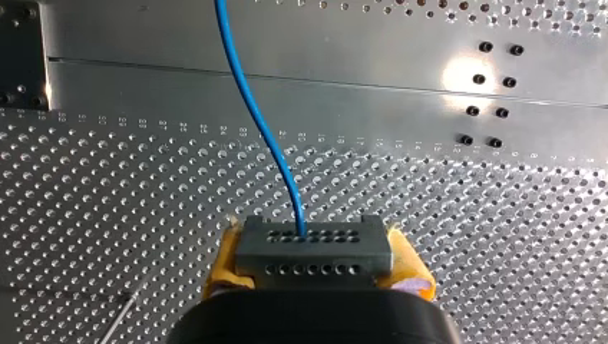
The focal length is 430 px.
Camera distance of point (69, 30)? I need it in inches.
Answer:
16.0 inches
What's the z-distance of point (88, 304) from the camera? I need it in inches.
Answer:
19.7 inches
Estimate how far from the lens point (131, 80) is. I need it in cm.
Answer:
42.0 centimetres
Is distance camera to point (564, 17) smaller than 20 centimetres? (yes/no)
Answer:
no
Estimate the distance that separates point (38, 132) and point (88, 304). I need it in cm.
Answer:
20.3 centimetres
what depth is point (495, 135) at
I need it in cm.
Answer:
43.9 centimetres
